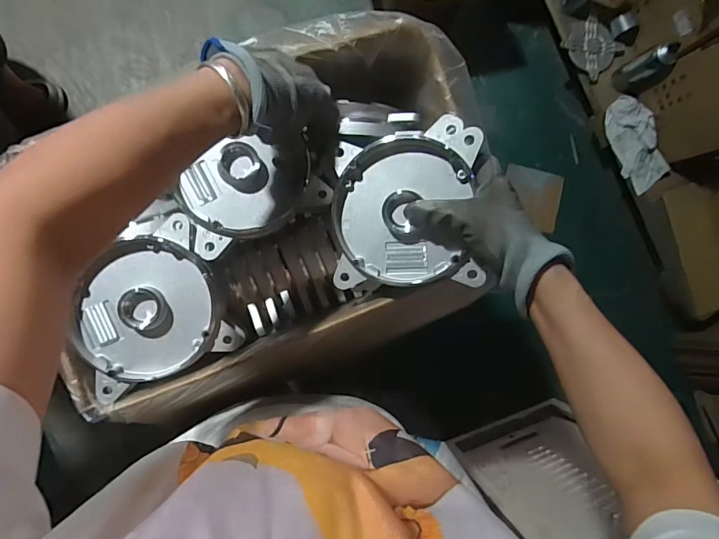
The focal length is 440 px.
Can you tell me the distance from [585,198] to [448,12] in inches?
32.52

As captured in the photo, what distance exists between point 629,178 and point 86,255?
5.301ft

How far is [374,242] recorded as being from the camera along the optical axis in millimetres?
445

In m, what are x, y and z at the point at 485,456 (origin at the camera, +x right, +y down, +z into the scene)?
(0.334, 0.499, 1.183)

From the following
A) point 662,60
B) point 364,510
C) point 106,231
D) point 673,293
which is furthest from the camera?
point 673,293

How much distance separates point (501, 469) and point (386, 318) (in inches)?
28.64

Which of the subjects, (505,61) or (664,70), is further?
(505,61)

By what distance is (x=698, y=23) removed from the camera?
124.3 cm

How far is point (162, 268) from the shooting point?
435mm

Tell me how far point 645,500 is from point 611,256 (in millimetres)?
1517

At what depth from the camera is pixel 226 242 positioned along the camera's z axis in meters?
0.433

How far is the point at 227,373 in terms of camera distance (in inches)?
17.23

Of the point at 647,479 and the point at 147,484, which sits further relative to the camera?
the point at 647,479

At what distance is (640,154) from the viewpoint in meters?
1.430

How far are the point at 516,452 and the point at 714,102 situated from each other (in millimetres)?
1091

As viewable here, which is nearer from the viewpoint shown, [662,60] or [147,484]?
[147,484]

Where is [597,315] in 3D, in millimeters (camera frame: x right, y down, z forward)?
(190, 37, 360)

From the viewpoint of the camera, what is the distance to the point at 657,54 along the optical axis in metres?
1.284

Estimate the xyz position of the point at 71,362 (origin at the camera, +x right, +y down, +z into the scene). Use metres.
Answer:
(-0.277, 0.089, 0.412)

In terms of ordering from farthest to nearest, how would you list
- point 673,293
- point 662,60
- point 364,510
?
point 673,293, point 662,60, point 364,510

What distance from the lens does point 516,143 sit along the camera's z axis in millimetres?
1632

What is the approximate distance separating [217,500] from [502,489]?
0.969 meters

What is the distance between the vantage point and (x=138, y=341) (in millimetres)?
434
